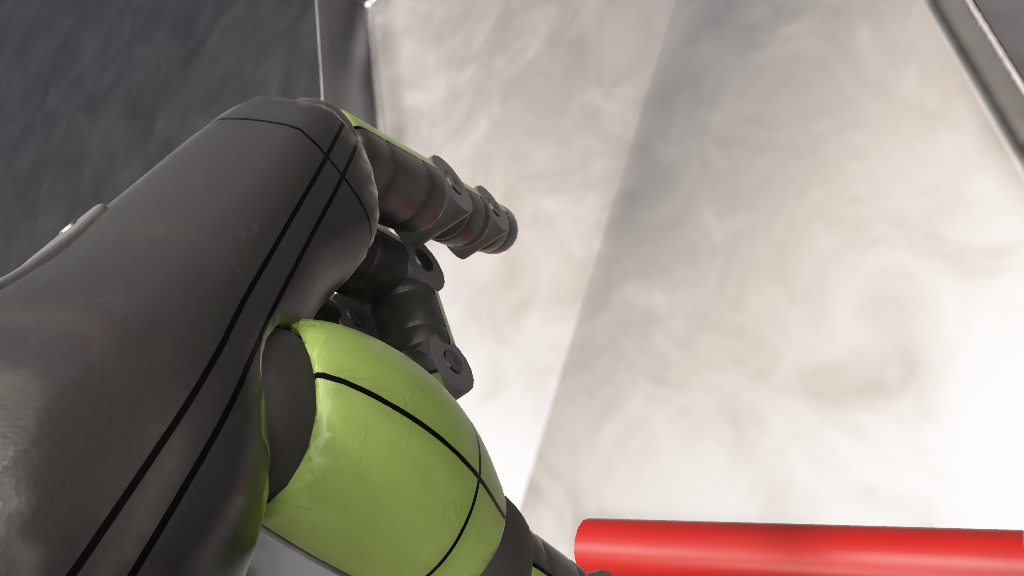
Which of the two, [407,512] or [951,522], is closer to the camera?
[407,512]

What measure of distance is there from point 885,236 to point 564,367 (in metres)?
0.176

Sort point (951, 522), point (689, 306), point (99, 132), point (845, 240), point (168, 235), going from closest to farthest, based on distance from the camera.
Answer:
point (168, 235), point (951, 522), point (845, 240), point (689, 306), point (99, 132)

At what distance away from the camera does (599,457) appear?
41.4 cm

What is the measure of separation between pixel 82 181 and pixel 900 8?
32.69 inches

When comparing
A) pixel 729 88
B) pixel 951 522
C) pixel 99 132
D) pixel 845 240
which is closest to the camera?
pixel 951 522

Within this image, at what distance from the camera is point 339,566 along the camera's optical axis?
107mm

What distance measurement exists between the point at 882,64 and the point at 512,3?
0.874ft

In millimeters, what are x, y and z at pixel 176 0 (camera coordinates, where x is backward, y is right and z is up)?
(-895, -377, 323)

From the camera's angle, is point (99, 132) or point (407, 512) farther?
point (99, 132)

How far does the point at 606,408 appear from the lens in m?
0.420

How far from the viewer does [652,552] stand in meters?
0.352

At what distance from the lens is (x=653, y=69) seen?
47.4 centimetres

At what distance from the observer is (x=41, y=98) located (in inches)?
40.83

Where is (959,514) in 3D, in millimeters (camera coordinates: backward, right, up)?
(-316, 177, -90)

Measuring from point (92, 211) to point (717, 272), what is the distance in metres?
0.344

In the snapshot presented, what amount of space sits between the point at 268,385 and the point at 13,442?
1.15 inches

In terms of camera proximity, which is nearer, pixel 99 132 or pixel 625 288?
pixel 625 288

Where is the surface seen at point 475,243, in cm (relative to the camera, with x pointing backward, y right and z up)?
(-20.1, -0.9, 1.1)

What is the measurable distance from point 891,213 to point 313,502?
1.121ft

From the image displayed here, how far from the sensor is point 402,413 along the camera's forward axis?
0.336 ft

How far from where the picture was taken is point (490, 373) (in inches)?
18.57

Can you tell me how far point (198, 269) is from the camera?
9.3 cm
